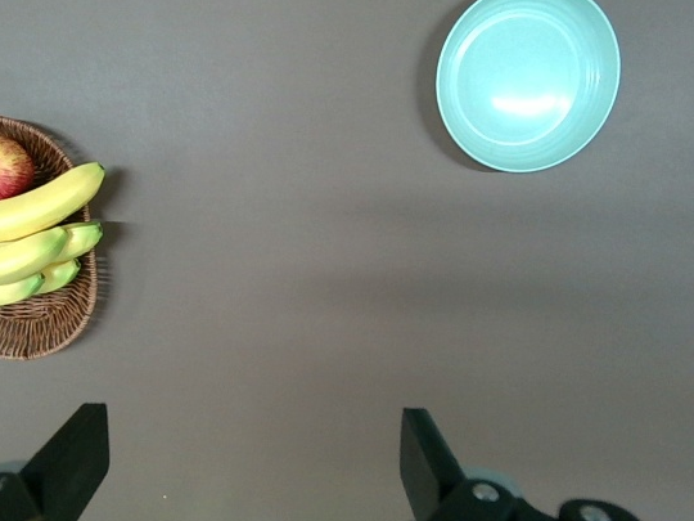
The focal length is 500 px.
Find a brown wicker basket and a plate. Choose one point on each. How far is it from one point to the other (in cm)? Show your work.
Brown wicker basket: pixel (39, 326), depth ≈ 59.3 cm
Plate: pixel (530, 58), depth ≈ 54.6 cm
Difference in the image plane ≈ 64.1 cm
Depth difference = 59.3 - 54.6 = 4.7 cm
Straight-line distance = √(difference in the image plane² + depth difference²) = √(64.1² + 4.7²) = 64.3 cm
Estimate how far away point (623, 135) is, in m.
0.568
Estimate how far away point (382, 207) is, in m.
0.582
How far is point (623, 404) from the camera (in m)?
0.634
